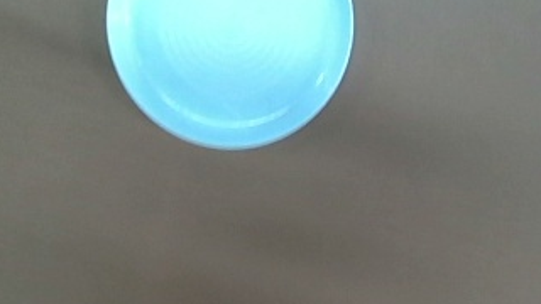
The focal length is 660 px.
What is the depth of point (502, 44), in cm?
50.3
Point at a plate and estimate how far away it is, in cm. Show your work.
Location: (229, 4)
Opposite edges: (107, 21), (352, 21)
Span in pixels = 352 - 107 = 245 px
Real span ≈ 18.5 cm
Distance = focal length * real span / span in pixels = 660 * 18.5 / 245 = 49.8 cm
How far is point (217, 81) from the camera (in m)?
0.515
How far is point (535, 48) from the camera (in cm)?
50.3
